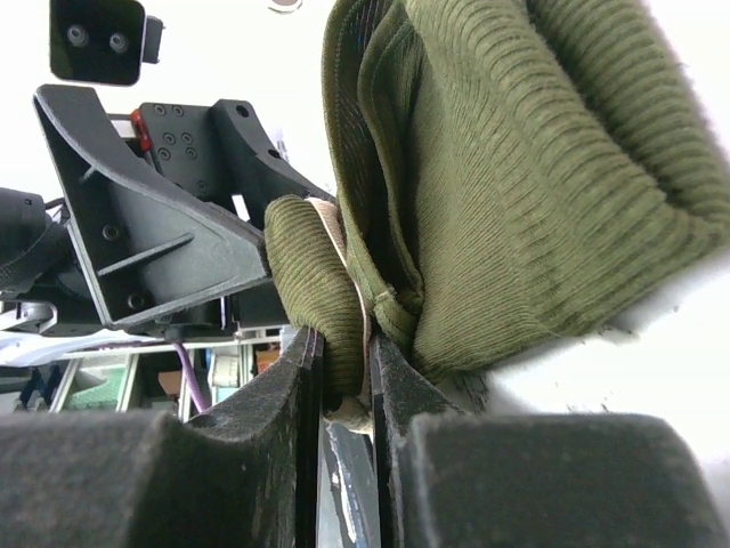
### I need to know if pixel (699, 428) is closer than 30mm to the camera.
Nope.

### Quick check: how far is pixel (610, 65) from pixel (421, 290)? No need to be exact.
75mm.

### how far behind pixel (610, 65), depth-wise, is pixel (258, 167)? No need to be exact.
155mm.

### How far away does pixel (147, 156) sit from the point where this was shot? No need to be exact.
214mm.

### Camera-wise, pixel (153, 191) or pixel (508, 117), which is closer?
Pixel (508, 117).

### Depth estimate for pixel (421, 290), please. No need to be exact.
129mm.

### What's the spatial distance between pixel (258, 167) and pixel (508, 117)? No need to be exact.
167mm.

